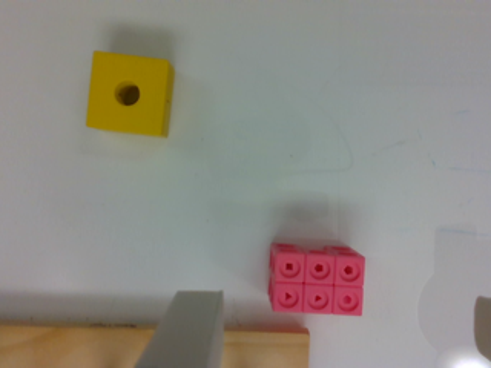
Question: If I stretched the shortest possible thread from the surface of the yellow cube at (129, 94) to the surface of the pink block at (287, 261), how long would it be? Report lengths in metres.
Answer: About 0.105 metres

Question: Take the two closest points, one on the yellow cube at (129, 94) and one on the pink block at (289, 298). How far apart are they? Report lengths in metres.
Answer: About 0.123 metres

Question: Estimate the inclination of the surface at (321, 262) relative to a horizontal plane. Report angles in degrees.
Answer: About 11°

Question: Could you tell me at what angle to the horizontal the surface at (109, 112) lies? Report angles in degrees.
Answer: About 2°

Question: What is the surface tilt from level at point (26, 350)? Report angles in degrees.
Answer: About 2°

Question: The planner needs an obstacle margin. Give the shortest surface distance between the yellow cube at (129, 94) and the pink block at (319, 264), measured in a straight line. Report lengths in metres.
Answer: About 0.123 metres

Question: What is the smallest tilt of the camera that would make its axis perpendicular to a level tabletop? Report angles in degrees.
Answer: About 2°

